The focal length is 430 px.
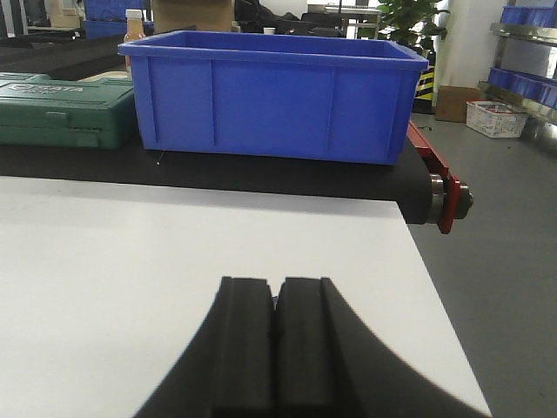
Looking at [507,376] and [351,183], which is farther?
[507,376]

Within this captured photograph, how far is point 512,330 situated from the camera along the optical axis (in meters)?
1.561

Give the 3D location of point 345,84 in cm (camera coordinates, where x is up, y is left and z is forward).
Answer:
(17.0, -10.3, 66.7)

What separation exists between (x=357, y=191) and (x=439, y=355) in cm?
33.9

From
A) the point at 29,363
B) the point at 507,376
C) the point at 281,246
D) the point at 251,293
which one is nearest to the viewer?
the point at 251,293

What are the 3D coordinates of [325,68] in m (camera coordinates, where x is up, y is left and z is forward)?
(0.192, -0.071, 0.658)

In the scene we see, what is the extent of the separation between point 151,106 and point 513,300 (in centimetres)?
161.0

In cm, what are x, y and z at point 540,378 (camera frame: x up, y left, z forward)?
(-57.9, -82.2, 136.8)

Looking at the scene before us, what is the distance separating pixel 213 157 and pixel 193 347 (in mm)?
666

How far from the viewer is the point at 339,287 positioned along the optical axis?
0.482 metres

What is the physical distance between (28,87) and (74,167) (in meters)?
0.233

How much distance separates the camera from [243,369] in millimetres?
80

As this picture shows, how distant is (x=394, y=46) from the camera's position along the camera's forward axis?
86.2cm

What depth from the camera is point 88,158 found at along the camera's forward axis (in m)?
0.734

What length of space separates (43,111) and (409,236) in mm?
614

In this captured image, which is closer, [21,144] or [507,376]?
[21,144]

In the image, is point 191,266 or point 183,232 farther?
point 183,232

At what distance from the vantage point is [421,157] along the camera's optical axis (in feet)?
2.669

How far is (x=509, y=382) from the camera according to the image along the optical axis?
1.351 metres

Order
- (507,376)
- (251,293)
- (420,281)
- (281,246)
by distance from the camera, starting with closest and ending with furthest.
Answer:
(251,293) → (420,281) → (281,246) → (507,376)

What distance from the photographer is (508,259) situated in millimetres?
1979

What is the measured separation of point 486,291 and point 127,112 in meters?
1.579

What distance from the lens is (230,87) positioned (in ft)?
2.249
